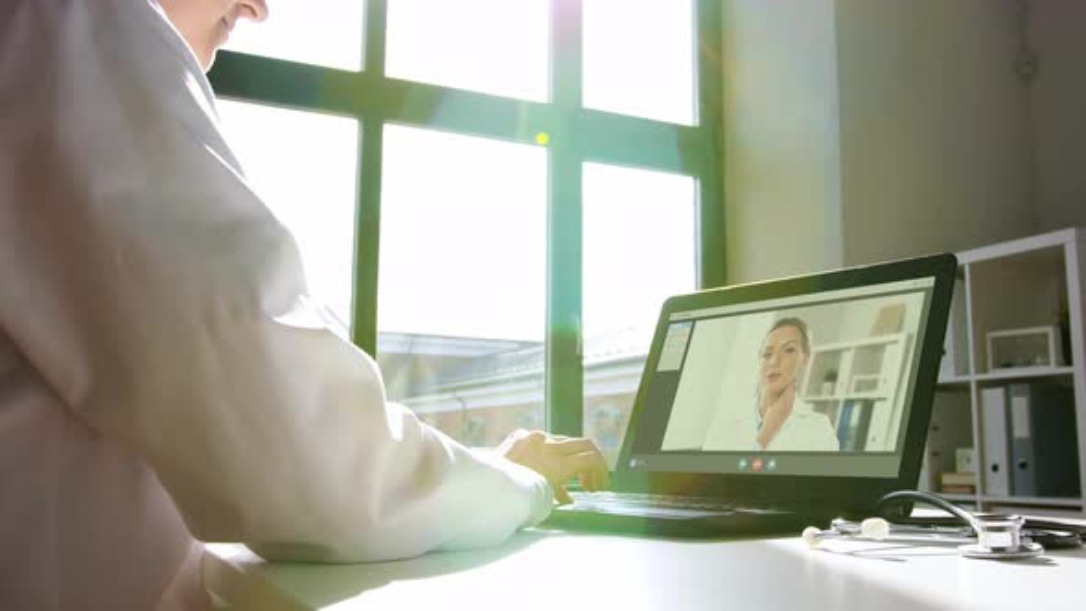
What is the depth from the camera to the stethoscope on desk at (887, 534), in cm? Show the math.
Opposite edges: (805, 527), (1081, 544)
Physical size across the line of sight ≈ 21.8 cm
Apparent size = sqrt((1081 - 805)^2 + (544 - 527)^2) = 277 px
Focal length ≈ 960 px
Depth = focal length * physical size / apparent size = 960 * 21.8 / 277 = 75.6 cm
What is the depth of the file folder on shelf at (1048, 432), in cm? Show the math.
Opposite edges: (1039, 381), (1046, 497)
Physical size across the line of sight ≈ 32.2 cm
Apparent size = sqrt((1046 - 1039)^2 + (497 - 381)^2) = 116 px
Depth = focal length * physical size / apparent size = 960 * 32.2 / 116 = 266.5 cm
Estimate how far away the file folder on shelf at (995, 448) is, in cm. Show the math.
Opposite edges: (993, 387), (997, 496)
Physical size across the line of sight ≈ 31.2 cm
Apparent size = sqrt((997 - 993)^2 + (496 - 387)^2) = 109 px
Depth = focal length * physical size / apparent size = 960 * 31.2 / 109 = 274.8 cm
